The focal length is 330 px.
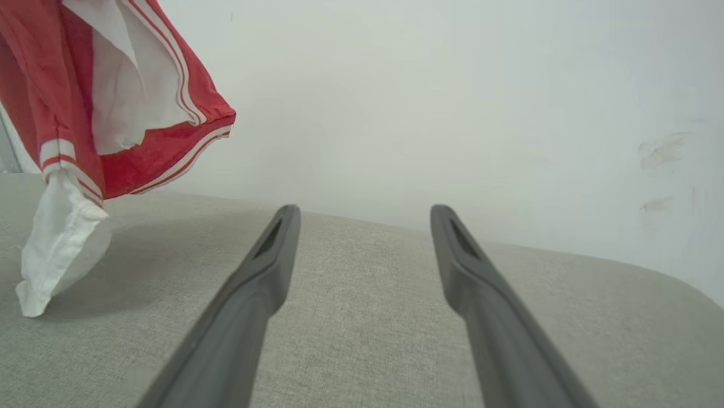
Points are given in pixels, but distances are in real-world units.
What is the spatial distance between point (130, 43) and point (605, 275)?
513mm

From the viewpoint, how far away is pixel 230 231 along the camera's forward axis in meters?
0.381

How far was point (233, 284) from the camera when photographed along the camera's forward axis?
7.8 centimetres

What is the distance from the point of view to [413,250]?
379mm

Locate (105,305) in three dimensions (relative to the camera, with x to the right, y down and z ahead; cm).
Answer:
(-21.0, 8.3, 25.9)

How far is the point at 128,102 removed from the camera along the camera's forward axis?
0.772 ft

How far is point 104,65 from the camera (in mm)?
218

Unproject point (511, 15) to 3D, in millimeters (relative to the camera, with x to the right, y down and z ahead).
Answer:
(219, -277, 465)

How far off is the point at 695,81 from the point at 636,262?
313mm

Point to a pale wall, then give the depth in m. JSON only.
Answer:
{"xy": [469, 58], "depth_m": 0.498}

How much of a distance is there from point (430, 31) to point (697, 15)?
0.369 meters

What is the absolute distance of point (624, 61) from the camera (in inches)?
18.08

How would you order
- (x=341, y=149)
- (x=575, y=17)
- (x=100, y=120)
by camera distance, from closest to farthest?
1. (x=100, y=120)
2. (x=575, y=17)
3. (x=341, y=149)

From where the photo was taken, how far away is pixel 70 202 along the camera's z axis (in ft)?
0.683

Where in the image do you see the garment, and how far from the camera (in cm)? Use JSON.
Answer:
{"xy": [67, 58], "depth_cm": 20.4}

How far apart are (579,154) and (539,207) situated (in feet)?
0.353

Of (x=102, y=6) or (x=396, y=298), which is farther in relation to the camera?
(x=396, y=298)

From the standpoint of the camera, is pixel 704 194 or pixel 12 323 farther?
pixel 704 194

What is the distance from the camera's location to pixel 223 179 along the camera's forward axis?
0.678 metres
